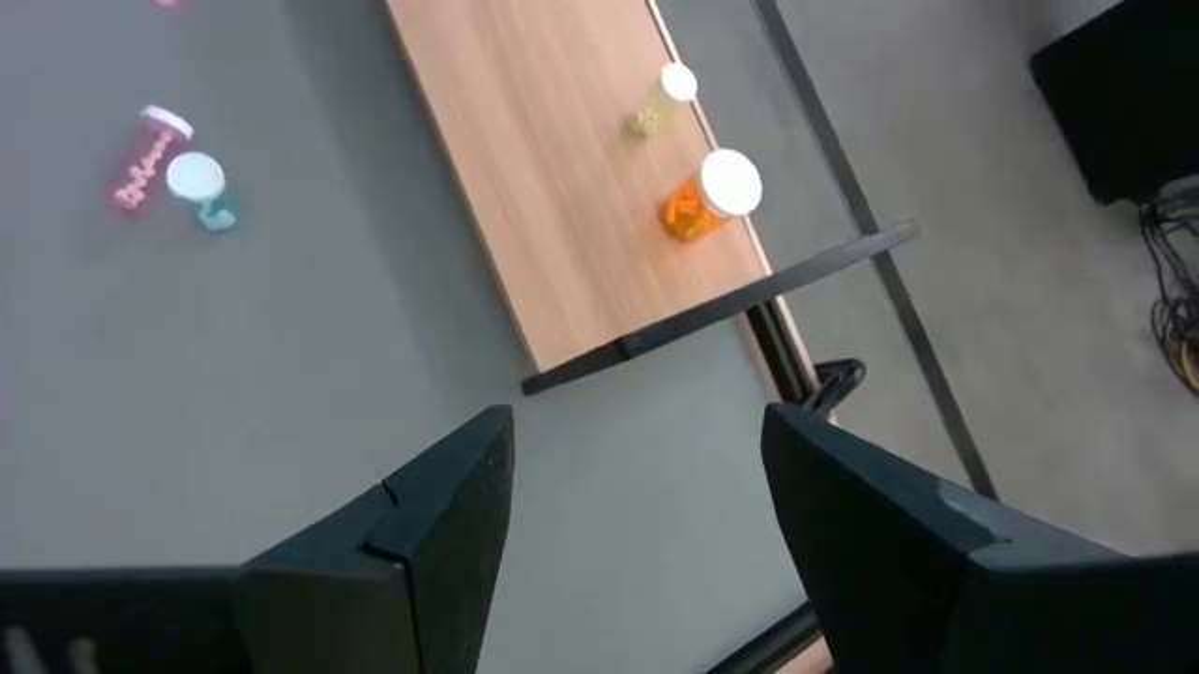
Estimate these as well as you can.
Q: If the robot picked up the orange bottle seen at x=718, y=195, would it need to carry it left or right to reach the pink bottle seen at x=163, y=130?
A: Left.
Q: Is the width of the orange bottle seen at x=718, y=195 over 8 cm?
A: No.
